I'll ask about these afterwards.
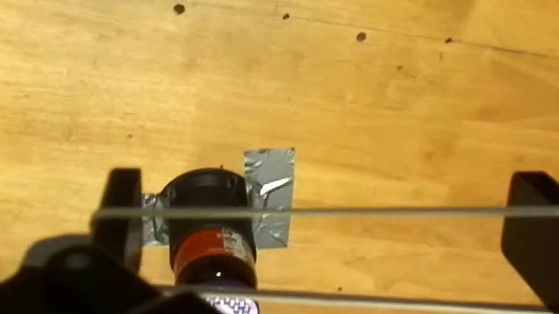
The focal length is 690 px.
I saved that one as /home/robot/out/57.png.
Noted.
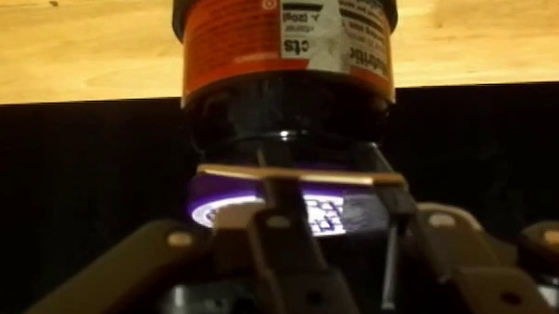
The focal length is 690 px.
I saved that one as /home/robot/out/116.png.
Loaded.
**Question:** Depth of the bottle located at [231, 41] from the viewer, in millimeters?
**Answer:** 210 mm

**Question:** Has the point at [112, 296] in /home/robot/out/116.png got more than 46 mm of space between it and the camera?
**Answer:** Yes

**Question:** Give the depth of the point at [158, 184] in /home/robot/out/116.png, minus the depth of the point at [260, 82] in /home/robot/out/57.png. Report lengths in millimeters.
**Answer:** 97 mm

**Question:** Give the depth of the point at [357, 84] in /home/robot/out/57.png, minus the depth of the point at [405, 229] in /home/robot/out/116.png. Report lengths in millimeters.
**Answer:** 485 mm

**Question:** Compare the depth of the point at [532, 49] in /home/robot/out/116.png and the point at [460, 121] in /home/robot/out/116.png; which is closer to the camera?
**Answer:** The point at [532, 49] in /home/robot/out/116.png

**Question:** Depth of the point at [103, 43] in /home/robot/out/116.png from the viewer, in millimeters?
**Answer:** 413 mm

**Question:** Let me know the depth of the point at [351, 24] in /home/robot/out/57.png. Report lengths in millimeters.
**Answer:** 586 mm

